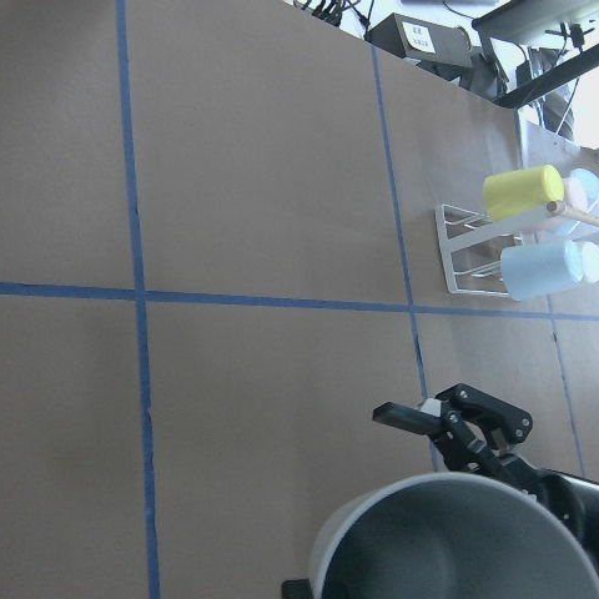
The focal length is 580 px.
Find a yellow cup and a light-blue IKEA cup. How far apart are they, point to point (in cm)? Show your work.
Yellow cup: at (516, 192), depth ≈ 77.2 cm
Light-blue IKEA cup: at (540, 268), depth ≈ 79.2 cm
Offset across the image ≈ 10.9 cm
Depth offset = 79.2 - 77.2 = 2.0 cm
Total distance = √(offset across the image² + depth offset²) = √(10.9² + 2.0²) = 11.1 cm
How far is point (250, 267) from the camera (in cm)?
61.0
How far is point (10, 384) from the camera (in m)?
0.43
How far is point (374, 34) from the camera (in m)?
1.02
